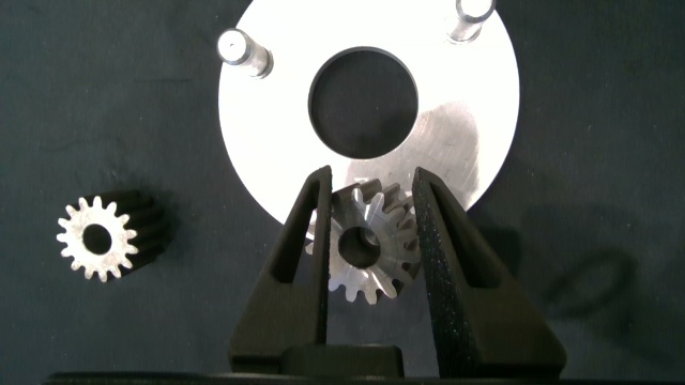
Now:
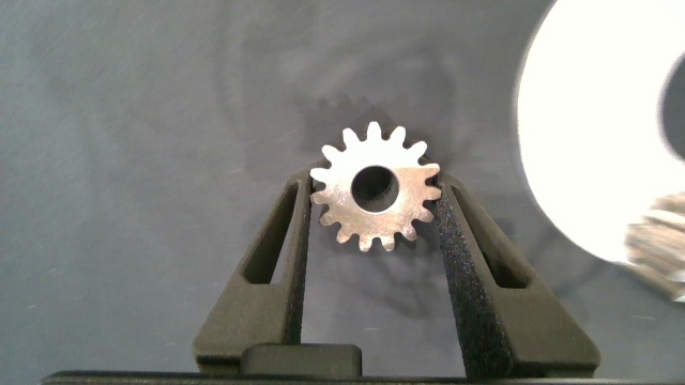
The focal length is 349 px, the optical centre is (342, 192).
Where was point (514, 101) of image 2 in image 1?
[223, 141]
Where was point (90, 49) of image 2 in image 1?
out of view
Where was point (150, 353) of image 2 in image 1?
out of view
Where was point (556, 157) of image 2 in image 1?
[259, 176]
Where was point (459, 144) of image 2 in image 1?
[197, 183]
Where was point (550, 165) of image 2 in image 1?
[258, 182]
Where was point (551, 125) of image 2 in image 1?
[246, 153]
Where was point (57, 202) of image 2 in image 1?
out of view
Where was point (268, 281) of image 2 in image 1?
on the gripper
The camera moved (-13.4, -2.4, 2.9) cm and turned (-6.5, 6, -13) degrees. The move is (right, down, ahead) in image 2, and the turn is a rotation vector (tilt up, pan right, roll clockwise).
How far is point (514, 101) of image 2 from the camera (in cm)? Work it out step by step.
Match in image 1: (223, 141)
Lens distortion: small
With the camera's turn undone = (223, 141) rotated by (6.5, -6, 13) degrees = (197, 65)
Shift in x = 197 - 514 = -317 px
Pixels from centre = 197 - 342 = -145 px
Depth = (focal length * move right - pixels from centre * move ahead) / shift = (349 * (-13.4) - (-145) * 2.9) / (-317) = (-4676.6 - (-420.5)) / (-317) = -4256.1 / (-317) = 13.4 cm
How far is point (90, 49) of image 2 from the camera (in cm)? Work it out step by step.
Match in image 1: out of view, so can't triangulate
Depth ≈ 13.6 cm
